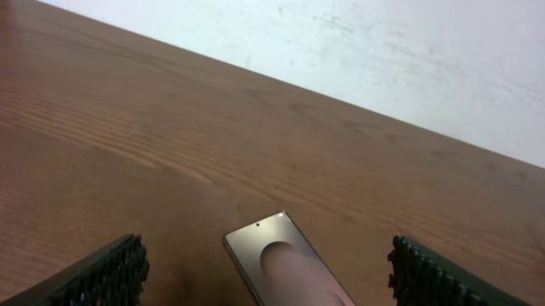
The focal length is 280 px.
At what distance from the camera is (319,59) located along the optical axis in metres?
0.56

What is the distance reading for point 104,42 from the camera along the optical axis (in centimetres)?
49.1

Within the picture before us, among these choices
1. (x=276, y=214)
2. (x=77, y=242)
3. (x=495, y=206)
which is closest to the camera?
(x=77, y=242)

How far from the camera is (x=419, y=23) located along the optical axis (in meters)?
0.52

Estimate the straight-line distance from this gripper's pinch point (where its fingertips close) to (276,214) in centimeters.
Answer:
20.4

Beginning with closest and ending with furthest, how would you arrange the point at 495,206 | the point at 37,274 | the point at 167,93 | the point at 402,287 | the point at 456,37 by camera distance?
the point at 402,287, the point at 37,274, the point at 167,93, the point at 495,206, the point at 456,37

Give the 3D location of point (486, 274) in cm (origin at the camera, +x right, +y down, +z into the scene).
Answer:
(26.2, 15.1, 33.9)

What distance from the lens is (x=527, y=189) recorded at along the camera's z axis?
0.56m

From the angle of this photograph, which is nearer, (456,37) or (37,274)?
(37,274)

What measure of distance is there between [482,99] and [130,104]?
69.2cm

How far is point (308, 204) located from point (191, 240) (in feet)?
0.48

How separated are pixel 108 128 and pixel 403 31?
52.6cm

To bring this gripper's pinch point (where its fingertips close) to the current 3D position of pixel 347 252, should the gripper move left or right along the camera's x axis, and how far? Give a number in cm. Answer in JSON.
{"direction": "right", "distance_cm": 7.9}

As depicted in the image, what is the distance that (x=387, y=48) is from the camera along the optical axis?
1.786ft

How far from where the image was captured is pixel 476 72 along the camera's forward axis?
566 mm

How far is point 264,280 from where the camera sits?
24.1 centimetres

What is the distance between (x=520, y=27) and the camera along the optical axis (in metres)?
0.51

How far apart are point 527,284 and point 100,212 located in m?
0.50

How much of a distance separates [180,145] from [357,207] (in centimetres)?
24.1

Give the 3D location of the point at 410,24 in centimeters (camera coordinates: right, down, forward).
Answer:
(25.5, -24.4, 51.6)

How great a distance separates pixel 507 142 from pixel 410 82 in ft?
1.02

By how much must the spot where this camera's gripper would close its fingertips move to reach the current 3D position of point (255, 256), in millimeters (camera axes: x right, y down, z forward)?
(-17, 61, 159)

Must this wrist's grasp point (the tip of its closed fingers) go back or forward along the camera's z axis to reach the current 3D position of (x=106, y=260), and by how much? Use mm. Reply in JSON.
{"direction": "back", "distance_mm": 21}

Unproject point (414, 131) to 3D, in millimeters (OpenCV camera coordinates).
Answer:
(311, -50, 616)

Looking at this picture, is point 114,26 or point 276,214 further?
point 114,26

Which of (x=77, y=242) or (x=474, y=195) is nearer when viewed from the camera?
(x=77, y=242)

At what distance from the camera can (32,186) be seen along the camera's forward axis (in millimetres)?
247
